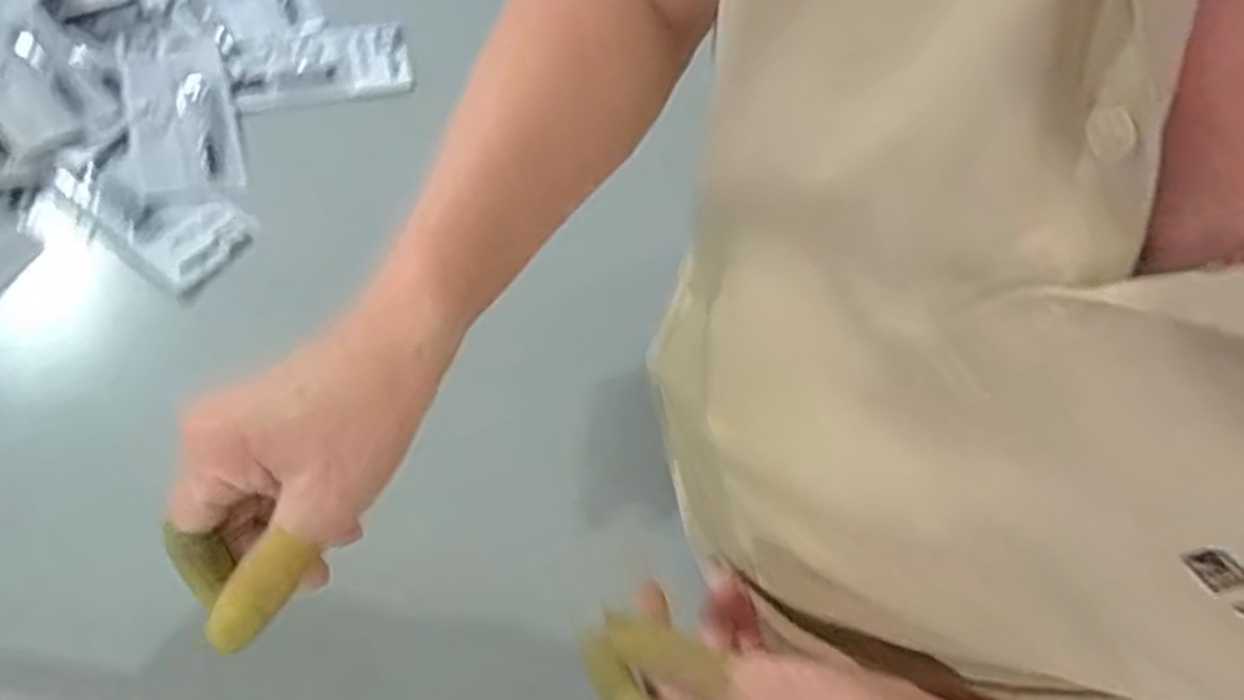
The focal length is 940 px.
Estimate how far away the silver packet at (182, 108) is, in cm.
73.2
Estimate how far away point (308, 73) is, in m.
0.773
